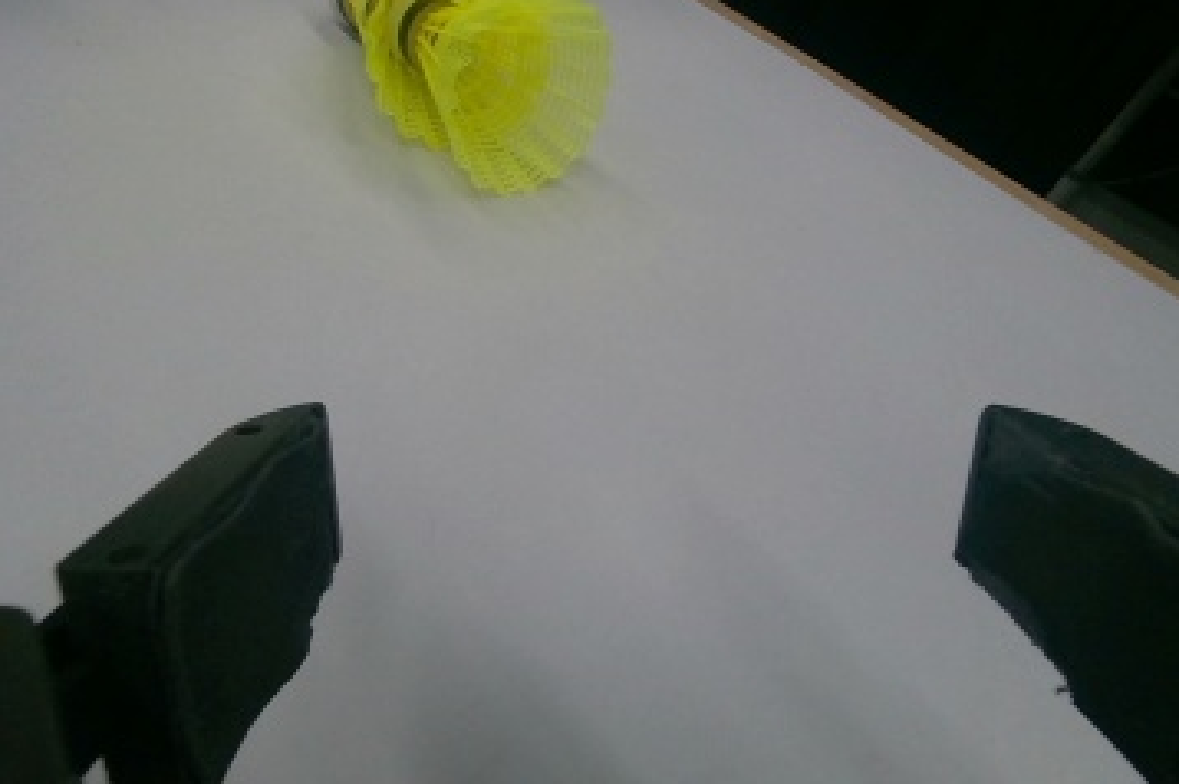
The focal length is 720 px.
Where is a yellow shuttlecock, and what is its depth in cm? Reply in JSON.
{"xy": [485, 60], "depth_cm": 24.2}
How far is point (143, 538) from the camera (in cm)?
6.3
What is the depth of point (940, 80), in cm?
150.8
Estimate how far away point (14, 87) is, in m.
0.207
